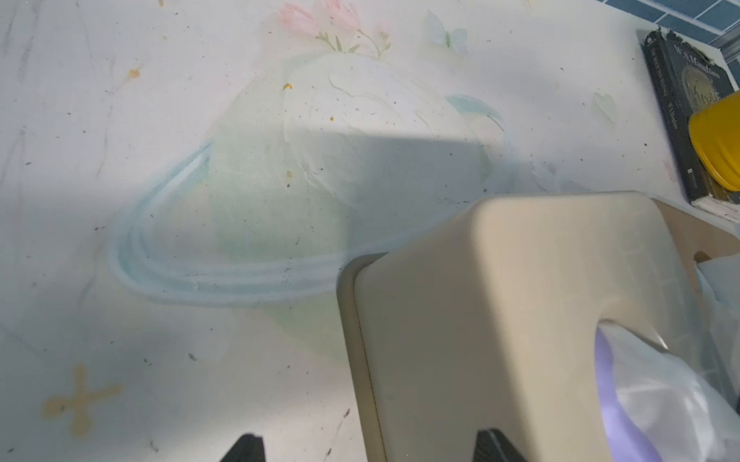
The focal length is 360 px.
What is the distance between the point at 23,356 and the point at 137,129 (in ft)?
0.330

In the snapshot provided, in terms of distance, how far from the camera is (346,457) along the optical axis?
16.7 cm

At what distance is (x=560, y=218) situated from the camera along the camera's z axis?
13.2 cm

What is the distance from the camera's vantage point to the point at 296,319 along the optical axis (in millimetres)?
178

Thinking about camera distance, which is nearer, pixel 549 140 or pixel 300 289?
pixel 300 289

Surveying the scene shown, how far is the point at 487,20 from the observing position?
0.331m

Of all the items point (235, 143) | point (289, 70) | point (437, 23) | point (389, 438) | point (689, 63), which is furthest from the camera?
point (689, 63)

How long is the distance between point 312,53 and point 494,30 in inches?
7.50

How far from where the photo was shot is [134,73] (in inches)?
7.27

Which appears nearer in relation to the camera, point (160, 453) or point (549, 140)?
point (160, 453)

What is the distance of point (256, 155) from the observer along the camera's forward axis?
0.646 feet

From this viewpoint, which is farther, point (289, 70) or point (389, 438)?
point (289, 70)

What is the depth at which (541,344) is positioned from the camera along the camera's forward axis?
0.103 metres

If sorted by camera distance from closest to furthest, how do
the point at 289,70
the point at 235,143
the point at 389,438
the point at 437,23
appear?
the point at 389,438 → the point at 235,143 → the point at 289,70 → the point at 437,23

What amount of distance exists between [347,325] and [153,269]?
0.307ft

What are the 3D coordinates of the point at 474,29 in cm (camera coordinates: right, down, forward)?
(9.2, -16.6, 31.9)

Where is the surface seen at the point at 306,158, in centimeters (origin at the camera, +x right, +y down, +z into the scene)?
(-3.7, -3.9, 20.9)

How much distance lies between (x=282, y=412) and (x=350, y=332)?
0.047 meters

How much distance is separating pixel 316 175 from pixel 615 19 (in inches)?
18.30

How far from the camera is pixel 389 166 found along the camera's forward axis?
23.2 cm

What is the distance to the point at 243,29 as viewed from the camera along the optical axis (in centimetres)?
22.0

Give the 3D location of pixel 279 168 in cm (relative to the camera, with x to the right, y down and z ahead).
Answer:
(-5.1, -3.2, 20.0)

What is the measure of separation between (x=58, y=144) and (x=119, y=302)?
7.3 centimetres
